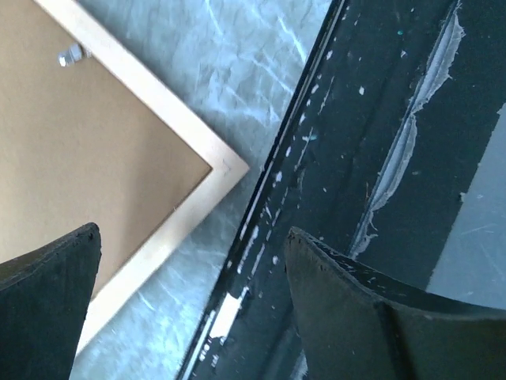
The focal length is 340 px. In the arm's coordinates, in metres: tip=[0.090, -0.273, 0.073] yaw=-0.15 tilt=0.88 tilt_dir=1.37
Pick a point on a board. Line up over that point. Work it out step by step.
Board: pixel (17, 138)
Going straight down, the gripper lands at: (190, 220)
Offset right in the image ≈ -0.101 m
Offset up in the image ≈ 0.046 m
Image right, in the arm's axes = (cos(yaw), sin(yaw)) = (cos(-0.15), sin(-0.15)) = (0.989, -0.149)
Image up, in the arm's axes = (-sin(yaw), cos(yaw)) = (0.149, 0.989)
Move = offset right × image right + offset up × image up = -0.101 × (0.989, -0.149) + 0.046 × (0.149, 0.989) = (-0.093, 0.061) m
Target = tip + move = (0.090, -0.273) + (-0.093, 0.061) = (-0.003, -0.212) m
Length of the move = √((-0.093)² + 0.061²) = 0.111 m
Lined up to begin with (within 0.02 m)? 0.111 ≥ 0.02, so no
